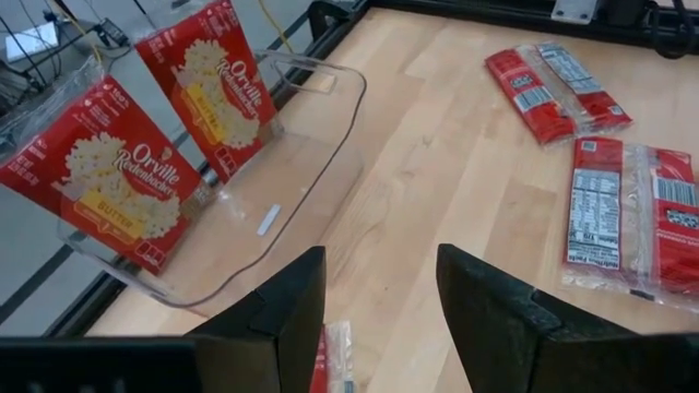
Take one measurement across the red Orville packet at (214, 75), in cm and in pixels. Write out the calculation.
Actual size ≈ 14.8 cm
Edges: (181, 22), (259, 149)
Size in the image = √((259 − 181)² + (149 − 22)²) = 149 px
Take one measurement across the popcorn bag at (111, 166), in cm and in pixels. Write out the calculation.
Actual size ≈ 15.0 cm
Edges: (45, 122), (191, 220)
Size in the image = √((191 − 45)² + (220 − 122)²) = 176 px
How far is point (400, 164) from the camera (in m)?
0.40
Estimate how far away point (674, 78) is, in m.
0.42
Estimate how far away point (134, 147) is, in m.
0.29
